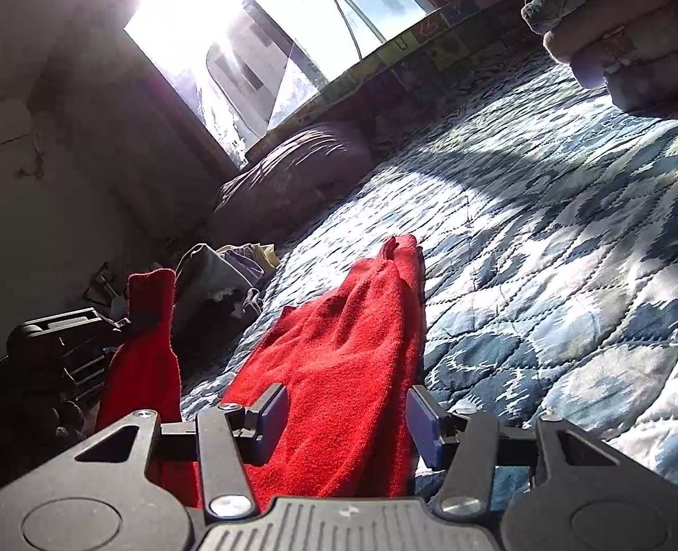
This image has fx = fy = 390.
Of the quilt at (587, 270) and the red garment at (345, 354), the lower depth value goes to the quilt.
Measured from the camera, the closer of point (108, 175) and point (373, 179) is point (373, 179).
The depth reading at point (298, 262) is 33 in.
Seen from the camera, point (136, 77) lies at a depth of 74 in.
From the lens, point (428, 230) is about 17 in away.
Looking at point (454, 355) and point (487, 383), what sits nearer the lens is point (487, 383).
